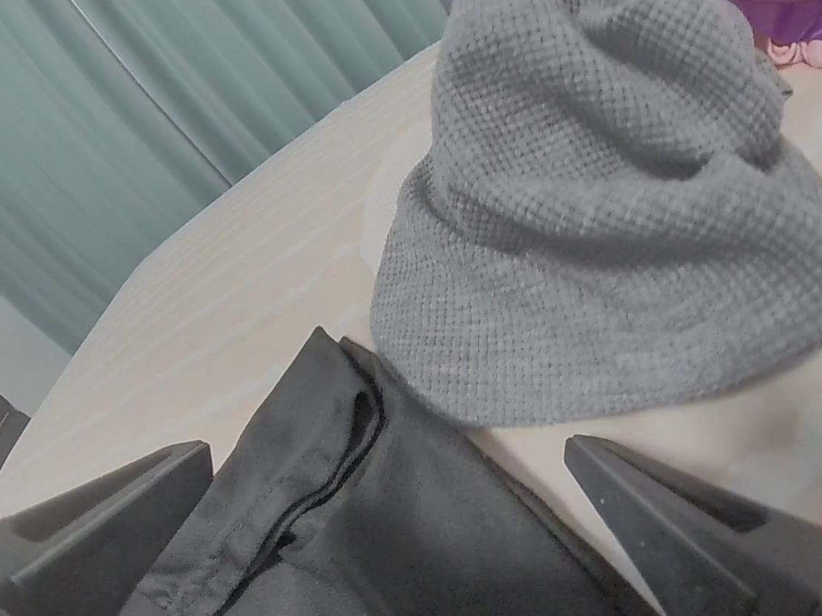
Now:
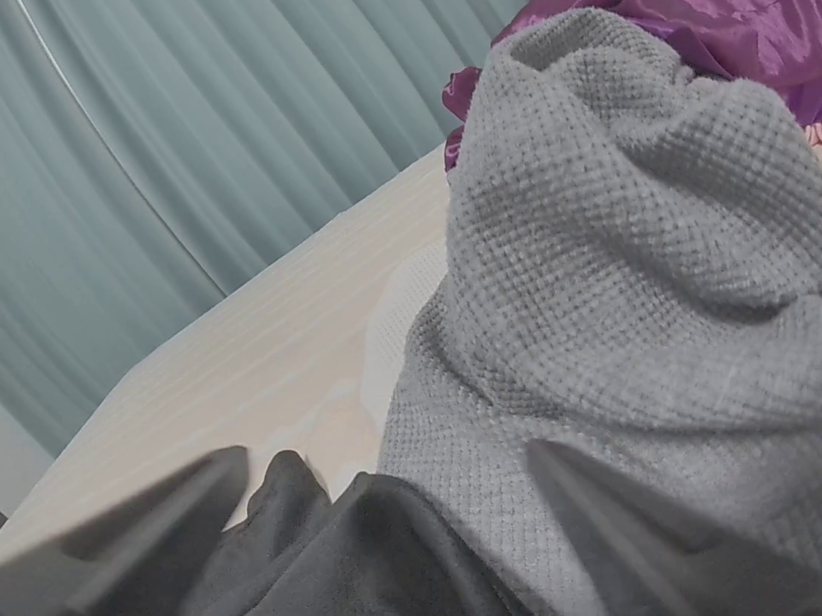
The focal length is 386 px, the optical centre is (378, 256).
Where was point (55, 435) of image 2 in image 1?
[71, 334]
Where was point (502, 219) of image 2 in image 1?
[476, 79]
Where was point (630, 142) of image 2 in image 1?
[589, 23]
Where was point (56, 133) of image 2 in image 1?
[50, 36]
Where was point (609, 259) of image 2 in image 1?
[562, 116]
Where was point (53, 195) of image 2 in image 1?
[52, 98]
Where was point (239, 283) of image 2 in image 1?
[243, 171]
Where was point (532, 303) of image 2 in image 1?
[495, 144]
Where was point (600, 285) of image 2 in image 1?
[554, 136]
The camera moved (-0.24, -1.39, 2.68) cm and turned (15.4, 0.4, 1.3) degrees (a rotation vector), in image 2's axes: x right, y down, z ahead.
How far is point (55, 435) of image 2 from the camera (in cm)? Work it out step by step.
In image 1: (71, 334)
Lens distortion: too large to triangulate
Estimated depth ≈ 163.0 cm
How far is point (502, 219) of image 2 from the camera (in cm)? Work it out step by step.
In image 1: (476, 79)
Lens distortion: too large to triangulate
Estimated depth ≈ 8.6 cm
